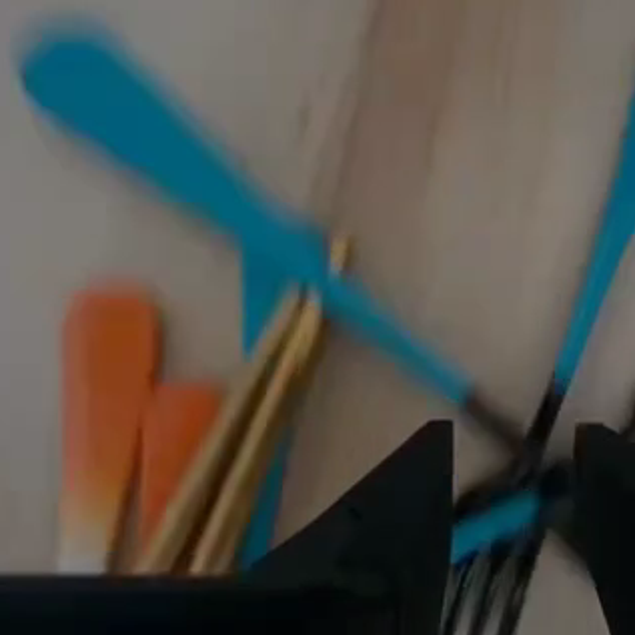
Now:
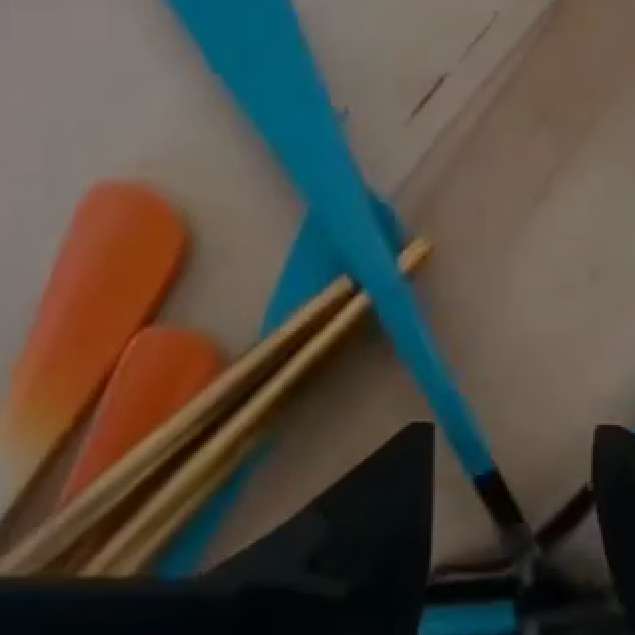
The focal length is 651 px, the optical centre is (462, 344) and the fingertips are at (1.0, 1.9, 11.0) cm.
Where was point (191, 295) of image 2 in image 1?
[179, 352]
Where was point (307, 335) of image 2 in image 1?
[282, 345]
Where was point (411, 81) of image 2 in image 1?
[286, 116]
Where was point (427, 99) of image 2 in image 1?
[306, 123]
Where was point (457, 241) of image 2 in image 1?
[373, 226]
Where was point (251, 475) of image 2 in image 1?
[284, 470]
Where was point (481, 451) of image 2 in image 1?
[454, 381]
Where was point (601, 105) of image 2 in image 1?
[443, 76]
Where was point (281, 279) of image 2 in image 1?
[244, 310]
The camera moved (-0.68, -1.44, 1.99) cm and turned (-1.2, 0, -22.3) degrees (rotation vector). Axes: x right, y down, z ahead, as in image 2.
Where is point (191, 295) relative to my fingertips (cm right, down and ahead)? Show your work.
In image 1: (179, 352)
Lens distortion: small
With the camera's turn undone = (179, 352) rotated by (1.2, 0, 22.3) degrees = (199, 231)
Parallax in y = 231 − 295 = -64 px
Pixels from centre = 231 − 344 = -113 px
Depth = (focal length × move down − pixels from centre × move ahead) ÷ parallax = (651 × (-1.44) − (-113) × 1.99) ÷ (-64) = (-937.44 − (-224.87)) ÷ (-64) = -712.57 ÷ (-64) = 11.1 cm
Right of the camera = (x − centre x) × depth ÷ focal length = (191 − 462) × 11.1 ÷ 651 = -4.6 cm
Down from the camera = (y − centre y) × depth ÷ focal length = (295 − 344) × 11.1 ÷ 651 = -0.8 cm
From the fingertips = (right, down, depth) − fingertips = (-4.6, -0.8, 11.1) − (1.0, 1.9, 11.0) = (-5.6, -2.7, 0.1) cm
Would closing now pinch that exact spot? no
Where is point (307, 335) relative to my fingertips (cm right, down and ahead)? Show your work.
In image 1: (282, 345)
Lens distortion: small
With the camera's turn undone = (282, 345) rotated by (1.2, 0, 22.3) degrees = (297, 263)
Parallax in y = 263 − 335 = -72 px
Pixels from centre = 263 − 344 = -81 px
Depth = (focal length × move down − pixels from centre × move ahead) ÷ parallax = (651 × (-1.44) − (-81) × 1.99) ÷ (-72) = (-937.44 − (-161.19)) ÷ (-72) = -776.25 ÷ (-72) = 10.8 cm
Right of the camera = (x − centre x) × depth ÷ focal length = (307 − 462) × 10.8 ÷ 651 = -2.6 cm
Down from the camera = (y − centre y) × depth ÷ focal length = (335 − 344) × 10.8 ÷ 651 = -0.1 cm
From the fingertips = (right, down, depth) − fingertips = (-2.6, -0.1, 10.8) − (1.0, 1.9, 11.0) = (-3.6, -2.0, -0.2) cm
Would closing now pinch that exact spot? no
